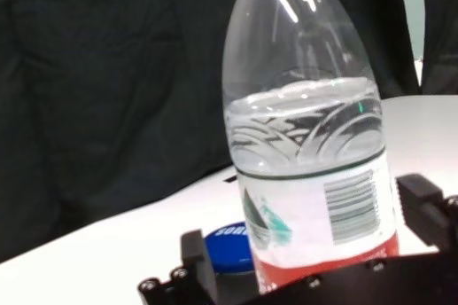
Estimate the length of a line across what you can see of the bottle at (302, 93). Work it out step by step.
Real size ≈ 6.1 cm
Opposite edges: (223, 110), (374, 78)
Size in the image = sqrt((374 - 223)^2 + (110 - 78)^2) = 154 px
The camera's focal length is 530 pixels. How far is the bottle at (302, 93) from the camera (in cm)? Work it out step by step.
Depth = focal length * real size / size in the image = 530 * 6.1 / 154 = 21.0 cm
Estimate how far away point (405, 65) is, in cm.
80.2
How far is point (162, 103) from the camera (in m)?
0.60
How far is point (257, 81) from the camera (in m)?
0.21
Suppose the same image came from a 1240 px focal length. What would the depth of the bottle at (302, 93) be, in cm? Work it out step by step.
Depth = focal length * real size / size in the image = 1240 * 6.1 / 154 = 49.1 cm
